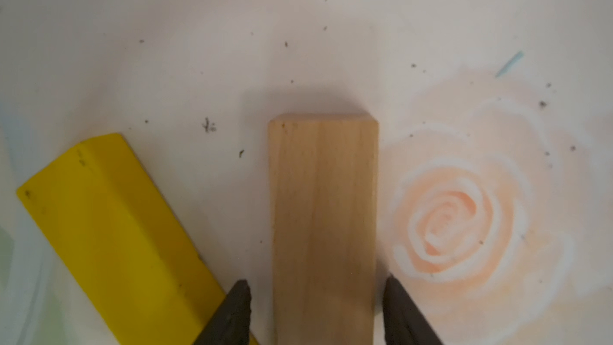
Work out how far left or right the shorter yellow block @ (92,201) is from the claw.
It's 6.8 centimetres left.
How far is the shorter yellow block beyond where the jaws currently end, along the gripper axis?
That'd be 0.7 centimetres.
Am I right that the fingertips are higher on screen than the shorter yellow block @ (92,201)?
No.
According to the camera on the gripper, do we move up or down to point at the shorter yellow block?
Up, in the camera frame.
